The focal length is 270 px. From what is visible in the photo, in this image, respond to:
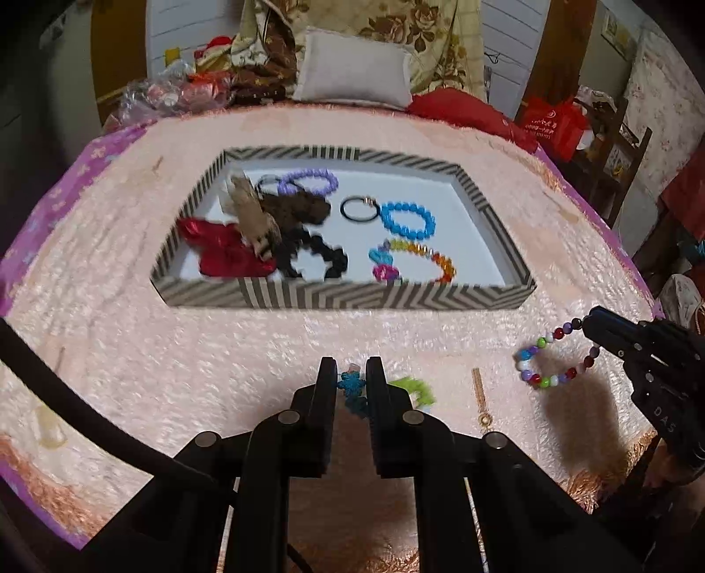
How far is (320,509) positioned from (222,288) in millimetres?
161

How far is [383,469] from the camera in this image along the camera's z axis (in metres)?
0.066

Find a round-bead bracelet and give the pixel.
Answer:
(556,358)

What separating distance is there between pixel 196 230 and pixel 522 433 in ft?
1.065

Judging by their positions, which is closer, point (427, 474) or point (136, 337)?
point (427, 474)

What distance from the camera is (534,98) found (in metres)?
0.854

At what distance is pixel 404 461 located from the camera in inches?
2.57

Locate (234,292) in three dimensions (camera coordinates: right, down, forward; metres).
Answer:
(-0.085, -0.002, 0.181)

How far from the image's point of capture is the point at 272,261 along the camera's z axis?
213 millimetres

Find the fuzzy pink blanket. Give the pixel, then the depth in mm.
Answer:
[220,361], 175 mm

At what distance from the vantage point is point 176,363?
0.167m

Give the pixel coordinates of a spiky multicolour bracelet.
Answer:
(354, 392)

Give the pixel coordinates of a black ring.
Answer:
(358, 209)

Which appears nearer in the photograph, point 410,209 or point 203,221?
point 203,221

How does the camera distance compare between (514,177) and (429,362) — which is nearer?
(429,362)

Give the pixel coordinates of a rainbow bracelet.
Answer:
(419, 262)

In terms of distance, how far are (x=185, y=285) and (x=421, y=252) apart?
21.3 centimetres

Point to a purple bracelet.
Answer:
(308, 180)

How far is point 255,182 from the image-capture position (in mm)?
306

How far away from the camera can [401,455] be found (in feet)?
0.220

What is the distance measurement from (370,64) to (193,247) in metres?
0.919

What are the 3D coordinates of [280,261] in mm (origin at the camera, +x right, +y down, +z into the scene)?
(-59, -28, 214)

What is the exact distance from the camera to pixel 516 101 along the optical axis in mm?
921
